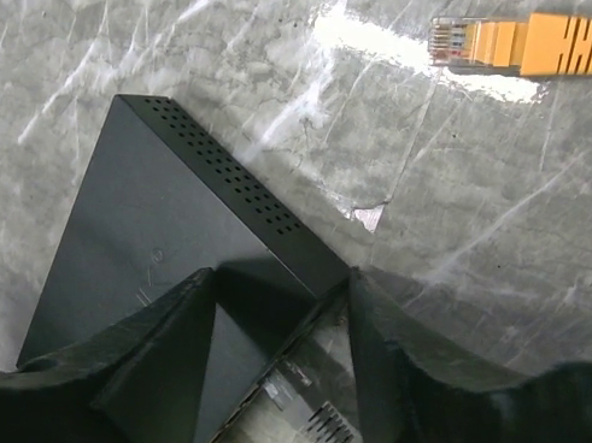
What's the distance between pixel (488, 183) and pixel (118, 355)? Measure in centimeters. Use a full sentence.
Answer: distance from pixel (488, 183) to pixel (118, 355) is roughly 9.9 cm
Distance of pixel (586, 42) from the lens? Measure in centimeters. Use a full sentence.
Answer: Pixel (586, 42) has a depth from the camera of 10.2 cm.
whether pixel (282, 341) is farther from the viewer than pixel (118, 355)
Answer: yes
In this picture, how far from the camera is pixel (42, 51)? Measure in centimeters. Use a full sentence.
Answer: The estimated depth of pixel (42, 51) from the camera is 22.0 cm.
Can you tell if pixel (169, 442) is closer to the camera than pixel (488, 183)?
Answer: yes
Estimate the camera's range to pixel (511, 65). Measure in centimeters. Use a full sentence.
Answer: Pixel (511, 65) has a depth from the camera of 11.8 cm.
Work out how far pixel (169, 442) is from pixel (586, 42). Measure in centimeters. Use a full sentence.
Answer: The segment joining pixel (169, 442) and pixel (586, 42) has a length of 12.3 cm.
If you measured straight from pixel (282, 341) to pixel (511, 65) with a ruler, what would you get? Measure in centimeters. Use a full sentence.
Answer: The estimated distance from pixel (511, 65) to pixel (282, 341) is 9.7 cm.
